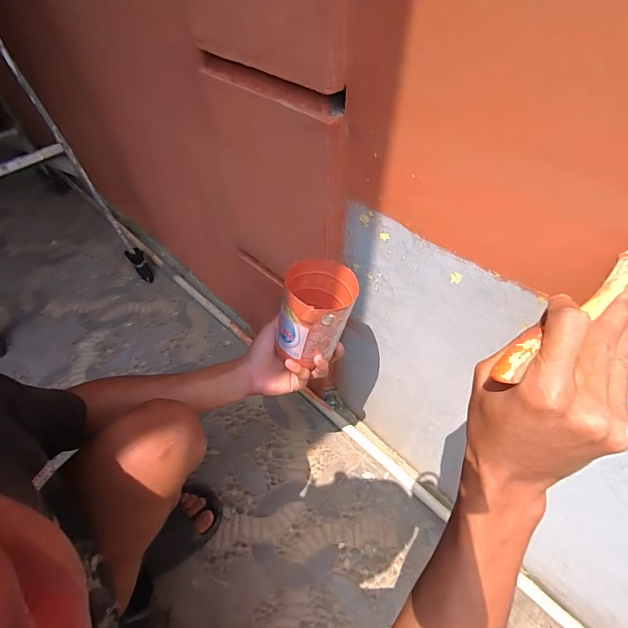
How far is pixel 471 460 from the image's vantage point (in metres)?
0.253

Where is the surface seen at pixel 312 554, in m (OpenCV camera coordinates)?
(-0.003, 0.447, 0.679)

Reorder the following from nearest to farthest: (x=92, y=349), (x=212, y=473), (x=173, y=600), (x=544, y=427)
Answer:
(x=544, y=427), (x=173, y=600), (x=212, y=473), (x=92, y=349)

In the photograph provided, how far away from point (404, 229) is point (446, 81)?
154 millimetres

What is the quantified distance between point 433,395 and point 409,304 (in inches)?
6.74

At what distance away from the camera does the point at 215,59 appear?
0.492 meters

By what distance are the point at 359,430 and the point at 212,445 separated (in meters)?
0.324

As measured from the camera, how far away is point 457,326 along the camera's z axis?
17.94 inches

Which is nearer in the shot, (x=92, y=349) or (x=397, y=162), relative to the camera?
(x=397, y=162)

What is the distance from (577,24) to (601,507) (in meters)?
0.514

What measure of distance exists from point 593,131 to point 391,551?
0.717 m

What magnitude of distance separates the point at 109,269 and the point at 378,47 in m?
1.062

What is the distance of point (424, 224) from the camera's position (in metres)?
0.412

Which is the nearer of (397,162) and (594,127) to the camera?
(594,127)

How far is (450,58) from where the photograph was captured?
0.312m

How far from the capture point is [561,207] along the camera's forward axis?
1.033 ft

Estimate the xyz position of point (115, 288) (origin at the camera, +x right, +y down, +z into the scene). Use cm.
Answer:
(-59.5, -7.6, 109.5)

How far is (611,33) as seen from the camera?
236 mm

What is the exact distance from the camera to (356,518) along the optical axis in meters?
0.719

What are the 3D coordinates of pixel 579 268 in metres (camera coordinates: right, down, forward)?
(0.232, -0.040, 0.320)

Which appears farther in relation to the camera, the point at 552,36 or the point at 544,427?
the point at 552,36

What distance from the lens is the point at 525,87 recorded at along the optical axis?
0.288 meters

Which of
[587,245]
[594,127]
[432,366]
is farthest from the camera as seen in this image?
[432,366]
